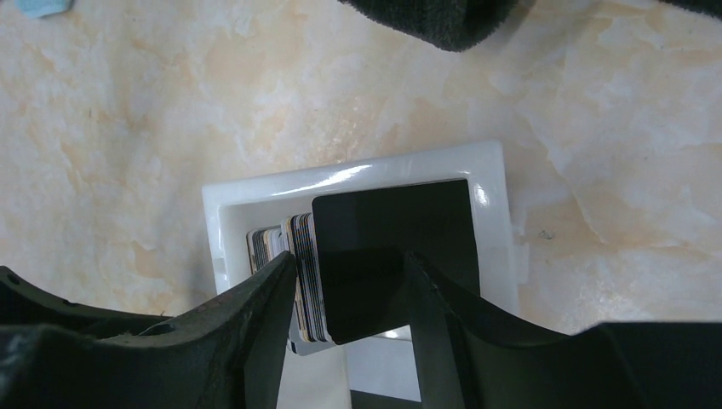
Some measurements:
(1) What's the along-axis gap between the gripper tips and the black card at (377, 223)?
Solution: 8 millimeters
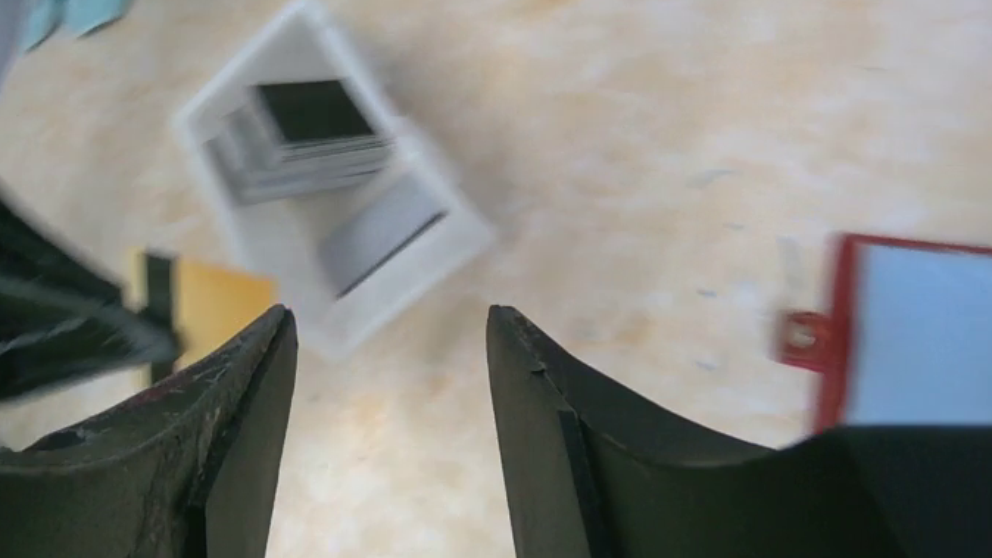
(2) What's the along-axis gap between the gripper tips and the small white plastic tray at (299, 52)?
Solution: 255 millimeters
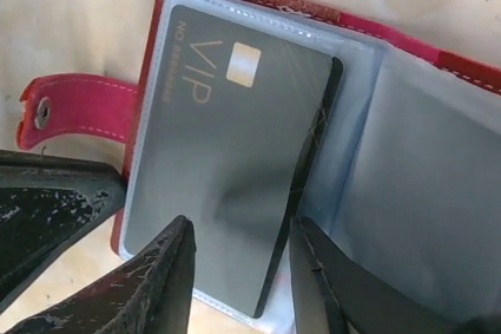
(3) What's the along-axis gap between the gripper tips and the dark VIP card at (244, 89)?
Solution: 27 millimeters
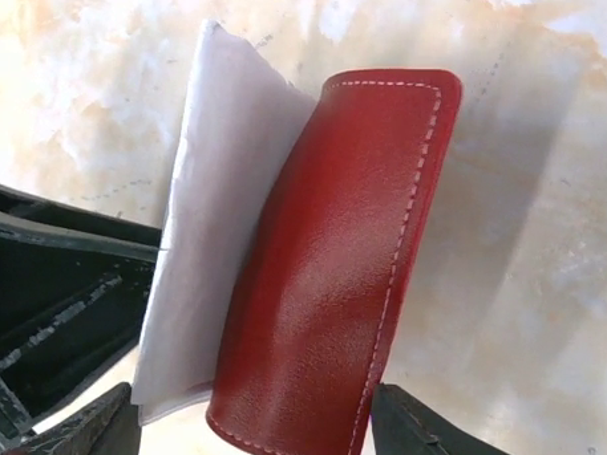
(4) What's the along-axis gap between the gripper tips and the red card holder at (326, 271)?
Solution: 20 millimeters
